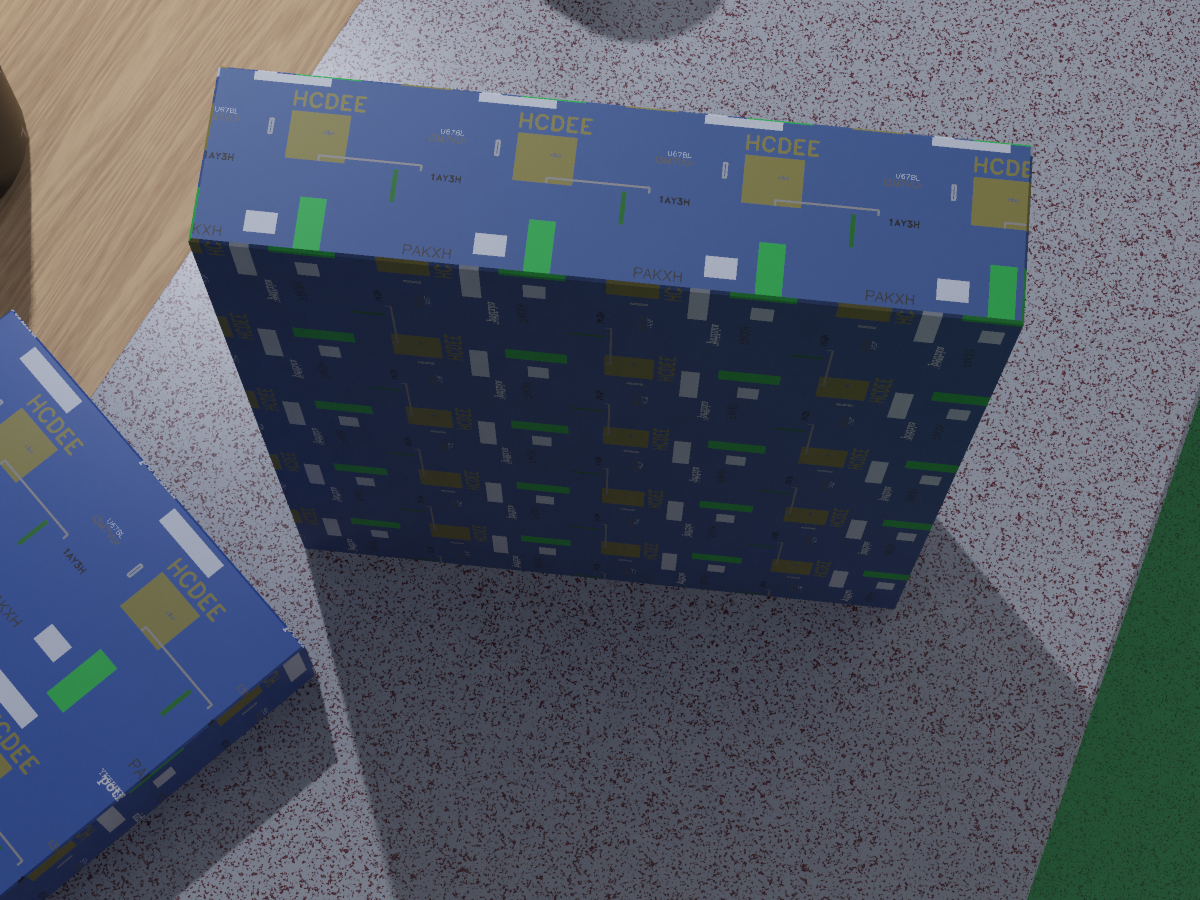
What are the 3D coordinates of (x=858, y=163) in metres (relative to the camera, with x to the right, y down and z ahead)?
(0.069, -0.076, 0.656)

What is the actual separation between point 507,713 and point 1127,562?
0.238 meters

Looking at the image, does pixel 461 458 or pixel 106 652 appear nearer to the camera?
pixel 461 458

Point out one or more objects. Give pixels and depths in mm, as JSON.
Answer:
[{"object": "box", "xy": [608, 328], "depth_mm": 675}]

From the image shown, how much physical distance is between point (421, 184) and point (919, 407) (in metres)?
0.161

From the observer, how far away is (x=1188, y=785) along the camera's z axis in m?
1.542

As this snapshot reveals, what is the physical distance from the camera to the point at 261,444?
93.2 cm

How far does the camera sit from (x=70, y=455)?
0.886m

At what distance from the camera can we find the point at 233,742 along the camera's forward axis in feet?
2.929

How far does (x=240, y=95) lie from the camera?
2.170ft

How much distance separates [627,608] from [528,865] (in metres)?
0.102

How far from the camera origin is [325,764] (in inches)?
35.12

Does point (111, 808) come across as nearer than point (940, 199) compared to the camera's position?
No

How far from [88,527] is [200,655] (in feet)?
0.207

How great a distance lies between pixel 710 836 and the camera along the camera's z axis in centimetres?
88.5

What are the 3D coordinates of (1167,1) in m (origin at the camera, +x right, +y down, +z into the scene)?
(0.229, -0.181, 0.995)

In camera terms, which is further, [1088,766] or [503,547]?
[1088,766]

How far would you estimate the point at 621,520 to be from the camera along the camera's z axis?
842mm
